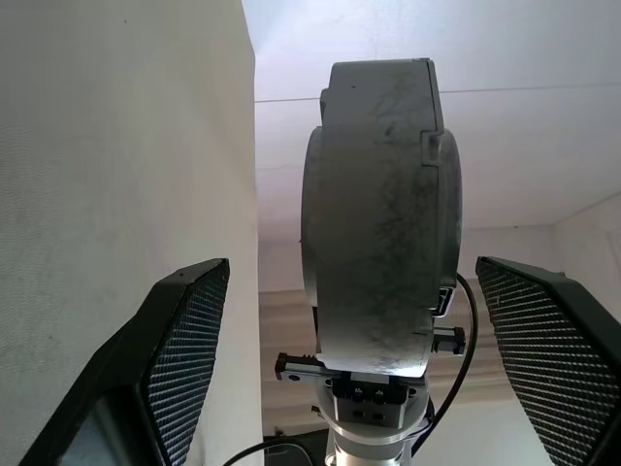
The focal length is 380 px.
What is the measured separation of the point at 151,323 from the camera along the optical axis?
68mm

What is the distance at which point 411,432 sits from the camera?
0.213m

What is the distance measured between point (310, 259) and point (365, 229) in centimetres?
1.5

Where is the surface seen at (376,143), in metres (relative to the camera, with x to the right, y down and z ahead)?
(0.015, -0.020, 0.085)

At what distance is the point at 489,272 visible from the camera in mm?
90

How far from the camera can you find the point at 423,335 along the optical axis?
0.304 feet

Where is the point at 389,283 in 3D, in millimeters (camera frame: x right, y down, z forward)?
(18, 11, 88)

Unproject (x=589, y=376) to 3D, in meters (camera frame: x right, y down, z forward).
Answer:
(0.047, 0.024, 0.063)

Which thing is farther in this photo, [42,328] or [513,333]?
[42,328]

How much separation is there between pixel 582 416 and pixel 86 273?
169mm

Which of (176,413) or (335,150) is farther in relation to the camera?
(335,150)

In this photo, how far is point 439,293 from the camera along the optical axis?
0.089 metres

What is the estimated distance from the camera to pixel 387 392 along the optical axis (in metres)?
0.199

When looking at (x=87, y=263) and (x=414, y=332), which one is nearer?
(x=414, y=332)

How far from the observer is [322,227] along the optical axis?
0.294ft

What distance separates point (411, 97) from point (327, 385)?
0.556 ft

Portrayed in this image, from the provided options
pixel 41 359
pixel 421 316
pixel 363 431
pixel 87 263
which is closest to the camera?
pixel 421 316

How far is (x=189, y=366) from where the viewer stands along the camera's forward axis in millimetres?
75

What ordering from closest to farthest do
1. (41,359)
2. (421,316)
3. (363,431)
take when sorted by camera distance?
(421,316), (41,359), (363,431)

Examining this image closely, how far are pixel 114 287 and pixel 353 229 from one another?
0.138 metres

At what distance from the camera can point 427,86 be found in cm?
10.1
